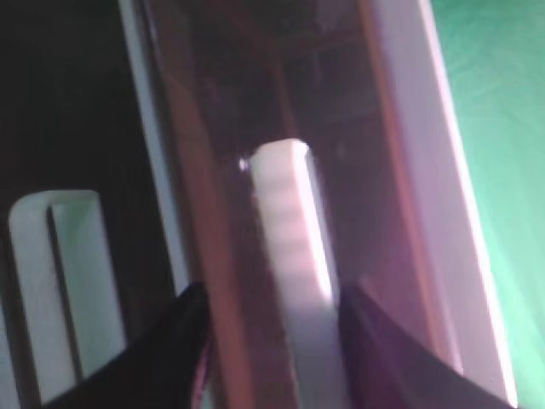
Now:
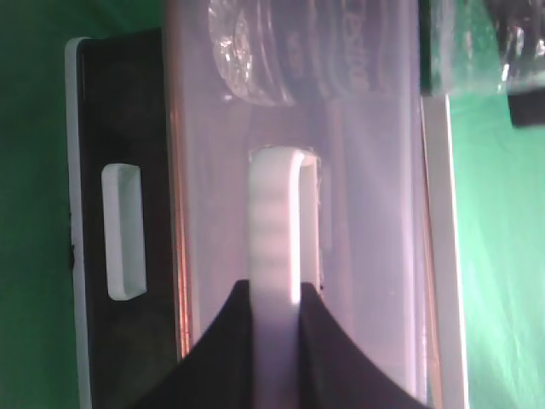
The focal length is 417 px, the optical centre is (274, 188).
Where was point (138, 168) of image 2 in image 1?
out of view
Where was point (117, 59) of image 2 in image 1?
out of view
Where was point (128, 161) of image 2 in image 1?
out of view
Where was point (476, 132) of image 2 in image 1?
[469, 98]
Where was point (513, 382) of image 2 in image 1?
out of view
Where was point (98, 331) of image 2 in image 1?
out of view
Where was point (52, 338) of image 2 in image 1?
out of view
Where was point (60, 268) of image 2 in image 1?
out of view
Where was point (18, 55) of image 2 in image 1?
out of view
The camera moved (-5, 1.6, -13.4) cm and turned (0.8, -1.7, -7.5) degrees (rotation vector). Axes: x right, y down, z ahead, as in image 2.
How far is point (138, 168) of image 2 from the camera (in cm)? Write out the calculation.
In image 1: out of view, so can't triangulate
Estimated depth ≈ 33.9 cm
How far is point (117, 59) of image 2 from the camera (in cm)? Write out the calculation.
In image 1: out of view, so can't triangulate
Estimated depth ≈ 35.7 cm
